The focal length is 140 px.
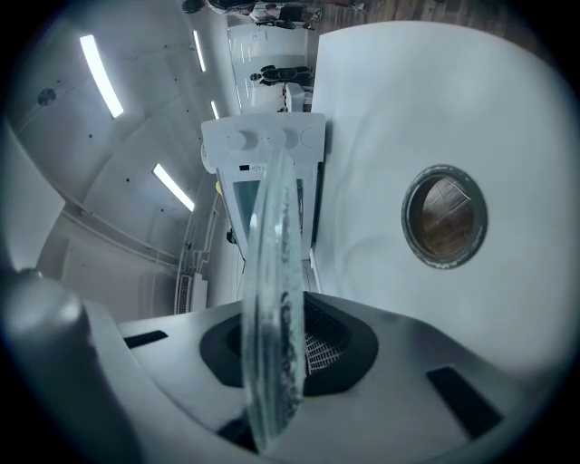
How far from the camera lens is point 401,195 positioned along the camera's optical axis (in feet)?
0.311

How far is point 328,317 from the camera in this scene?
71 mm

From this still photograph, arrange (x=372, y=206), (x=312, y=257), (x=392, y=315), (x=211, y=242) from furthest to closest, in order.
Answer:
(x=211, y=242) > (x=312, y=257) > (x=372, y=206) > (x=392, y=315)

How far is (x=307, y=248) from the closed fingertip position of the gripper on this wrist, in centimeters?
33.9

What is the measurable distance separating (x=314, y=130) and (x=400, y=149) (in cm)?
18.2

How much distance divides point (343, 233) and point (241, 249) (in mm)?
335

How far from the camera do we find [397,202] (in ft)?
0.332

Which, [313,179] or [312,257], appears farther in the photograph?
[312,257]

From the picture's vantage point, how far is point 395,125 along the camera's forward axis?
0.084m

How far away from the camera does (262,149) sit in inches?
9.26

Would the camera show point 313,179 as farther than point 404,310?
Yes

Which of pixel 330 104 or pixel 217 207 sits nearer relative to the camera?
pixel 330 104

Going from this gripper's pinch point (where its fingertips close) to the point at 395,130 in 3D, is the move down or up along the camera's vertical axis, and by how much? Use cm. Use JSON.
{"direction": "up", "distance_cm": 13.9}

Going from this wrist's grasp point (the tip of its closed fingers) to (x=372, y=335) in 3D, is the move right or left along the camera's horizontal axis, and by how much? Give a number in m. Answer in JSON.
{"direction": "right", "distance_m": 0.045}

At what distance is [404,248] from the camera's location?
0.310ft

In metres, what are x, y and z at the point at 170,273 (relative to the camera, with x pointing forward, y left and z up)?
(2.260, 2.561, -0.939)

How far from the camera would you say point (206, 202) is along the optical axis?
11.248ft

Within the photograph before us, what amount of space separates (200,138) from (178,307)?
465.2 centimetres

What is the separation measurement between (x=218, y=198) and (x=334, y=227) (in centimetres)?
422.3

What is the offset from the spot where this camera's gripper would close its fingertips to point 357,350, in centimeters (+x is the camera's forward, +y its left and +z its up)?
(-6.3, -3.5, 0.2)

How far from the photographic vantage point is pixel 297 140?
23.0 centimetres

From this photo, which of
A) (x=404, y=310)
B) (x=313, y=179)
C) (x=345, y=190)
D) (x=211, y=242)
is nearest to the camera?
(x=404, y=310)

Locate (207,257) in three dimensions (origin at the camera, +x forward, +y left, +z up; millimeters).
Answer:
(3068, 2096, -723)

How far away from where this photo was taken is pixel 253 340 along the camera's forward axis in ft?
0.212

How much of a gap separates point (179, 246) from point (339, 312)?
382.4 cm

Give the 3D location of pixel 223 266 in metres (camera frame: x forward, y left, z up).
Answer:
(3.227, 1.756, -0.975)

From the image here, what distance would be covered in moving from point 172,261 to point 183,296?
2.637 ft
